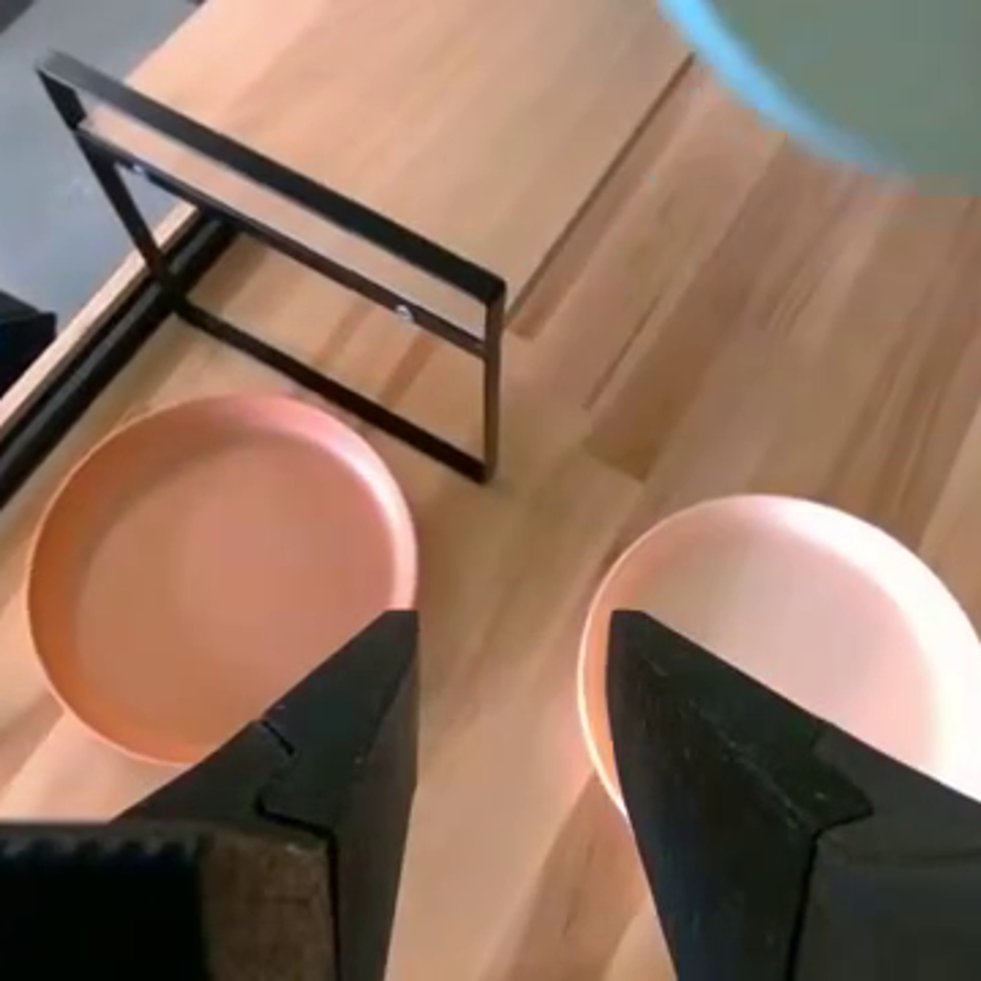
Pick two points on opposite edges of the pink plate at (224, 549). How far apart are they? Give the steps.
Real size ≈ 18.6 cm
Edges: (46, 677), (364, 443)
Apparent size = sqrt((364 - 46)^2 + (677 - 443)^2) = 395 px
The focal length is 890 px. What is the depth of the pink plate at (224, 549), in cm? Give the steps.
Distance = focal length * real size / apparent size = 890 * 18.6 / 395 = 41.9 cm
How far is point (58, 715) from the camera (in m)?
0.414
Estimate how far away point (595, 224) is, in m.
0.522
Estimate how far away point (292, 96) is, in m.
0.363
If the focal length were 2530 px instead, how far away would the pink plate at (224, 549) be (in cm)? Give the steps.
Distance = focal length * real size / apparent size = 2530 * 18.6 / 395 = 119.1 cm
